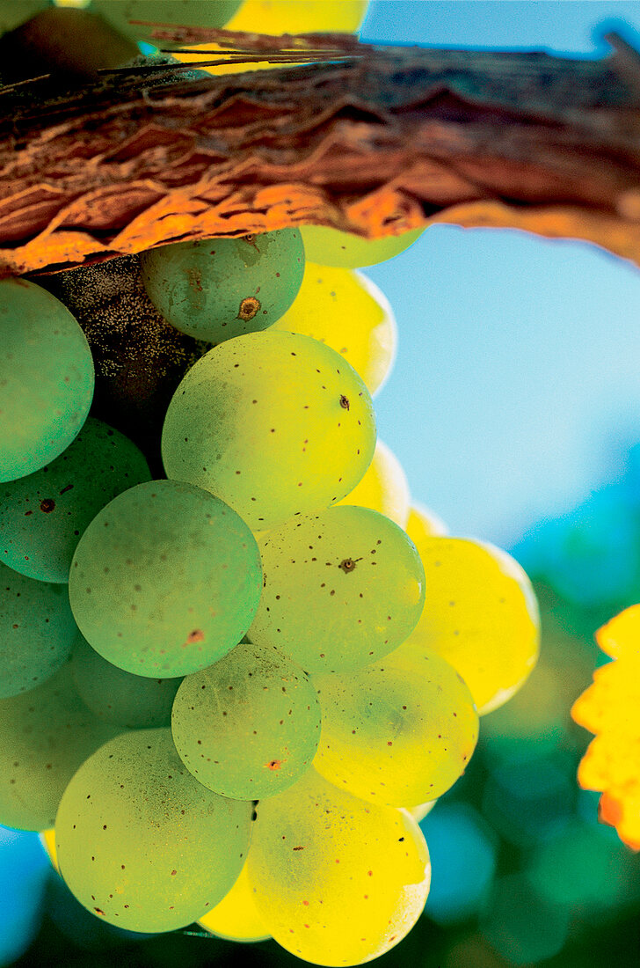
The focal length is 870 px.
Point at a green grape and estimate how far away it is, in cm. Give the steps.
Pixel: (271, 426)
Edge pixels: (164, 426), (374, 428)
Size in the image = √((374 − 164)² + (428 − 426)²) = 210 px
Actual size ≈ 1.5 cm
Distance = focal length × actual size / size in the image = 870 × 1.5 / 210 = 6.2 cm
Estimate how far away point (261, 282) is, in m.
0.063
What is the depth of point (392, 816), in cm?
7.1
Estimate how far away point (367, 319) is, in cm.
7.7
